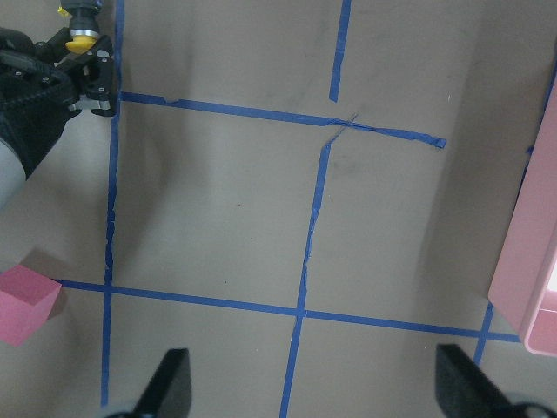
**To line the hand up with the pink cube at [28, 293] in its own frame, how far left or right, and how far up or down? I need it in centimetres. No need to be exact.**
31 cm to the left and 8 cm down.

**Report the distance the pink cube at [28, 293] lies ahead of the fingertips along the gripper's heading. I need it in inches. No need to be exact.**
Approx. 12 in.

